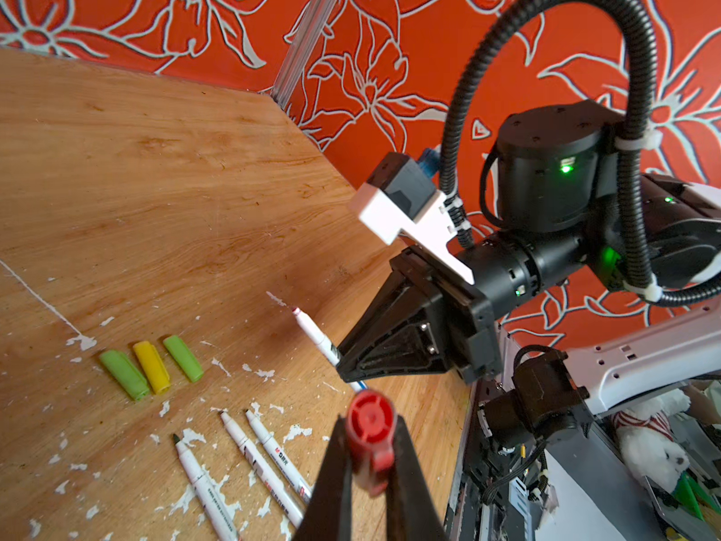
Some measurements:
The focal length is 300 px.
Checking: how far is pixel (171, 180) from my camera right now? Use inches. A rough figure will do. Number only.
15
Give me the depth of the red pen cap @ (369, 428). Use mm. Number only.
75
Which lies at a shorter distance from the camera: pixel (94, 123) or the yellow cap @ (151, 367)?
yellow cap @ (151, 367)
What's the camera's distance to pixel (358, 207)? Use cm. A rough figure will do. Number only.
18
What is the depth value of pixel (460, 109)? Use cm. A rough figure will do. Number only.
15
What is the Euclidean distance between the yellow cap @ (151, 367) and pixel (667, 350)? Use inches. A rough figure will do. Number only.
20
